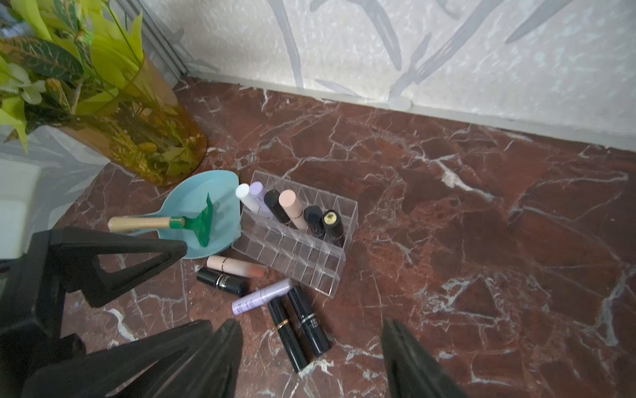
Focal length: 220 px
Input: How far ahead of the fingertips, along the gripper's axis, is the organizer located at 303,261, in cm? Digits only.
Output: 17.6
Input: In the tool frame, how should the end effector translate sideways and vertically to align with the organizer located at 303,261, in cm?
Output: 1.2 left, 11.8 down
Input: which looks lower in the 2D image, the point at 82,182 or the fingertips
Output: the fingertips
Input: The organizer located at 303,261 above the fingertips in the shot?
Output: yes
